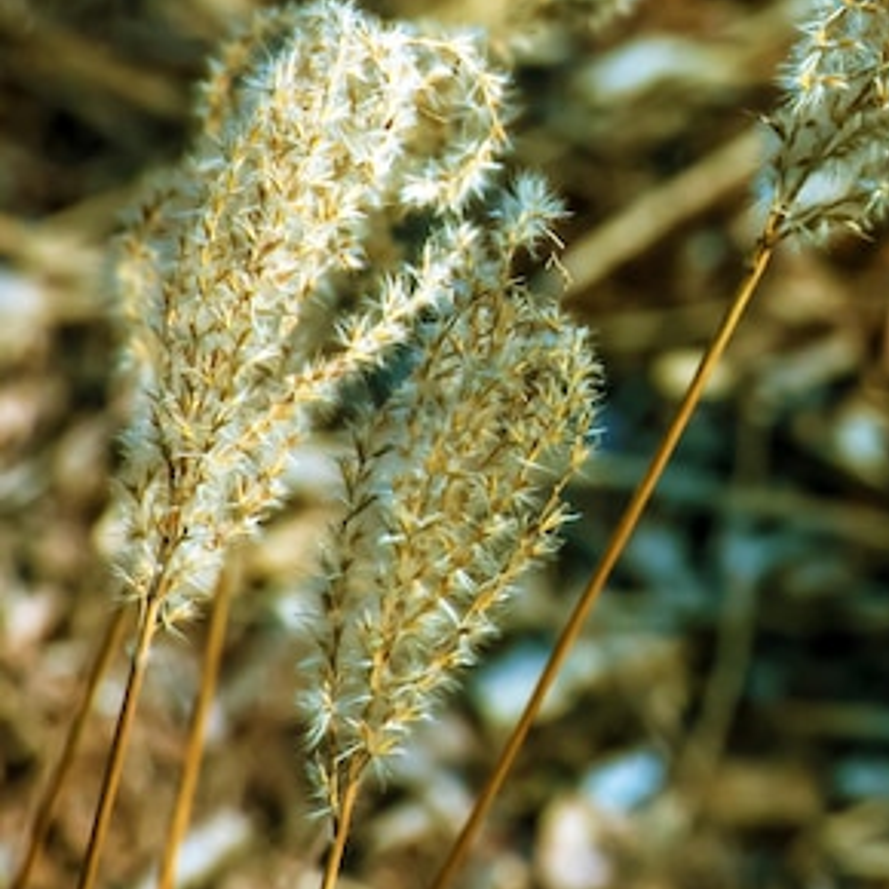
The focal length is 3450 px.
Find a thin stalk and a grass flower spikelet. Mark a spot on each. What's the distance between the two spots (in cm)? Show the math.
Thin stalk: at (114, 767), depth ≈ 102.8 cm
Grass flower spikelet: at (449, 498), depth ≈ 101.9 cm
Difference in the image plane ≈ 13.0 cm
Depth difference = 102.8 − 101.9 = 0.9 cm
Distance = √(difference in the image plane² + depth difference²) = √(13.0² + 0.9²) = 13.0 cm
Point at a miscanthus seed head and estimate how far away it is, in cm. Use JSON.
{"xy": [283, 268], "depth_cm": 101.1}
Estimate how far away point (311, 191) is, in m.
1.017
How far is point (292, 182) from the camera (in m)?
1.012
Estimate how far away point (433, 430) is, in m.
1.021
